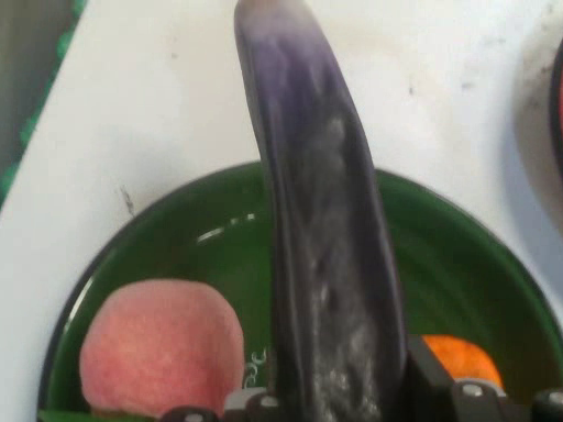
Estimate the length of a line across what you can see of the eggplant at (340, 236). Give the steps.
Real size ≈ 3.0 cm
Opposite edges: (273, 243), (387, 232)
Size in pixels = √((387 - 273)² + (243 - 232)²) = 115 px
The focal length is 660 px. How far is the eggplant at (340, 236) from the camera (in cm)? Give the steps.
Distance from the camera = focal length · real size / size in pixels = 660 · 3.0 / 115 = 17.2 cm
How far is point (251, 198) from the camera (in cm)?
31.4
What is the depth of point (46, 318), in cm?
32.0
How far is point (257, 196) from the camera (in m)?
0.315
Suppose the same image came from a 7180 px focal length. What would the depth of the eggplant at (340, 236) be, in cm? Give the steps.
Distance from the camera = focal length · real size / size in pixels = 7180 · 3.0 / 115 = 187.3 cm
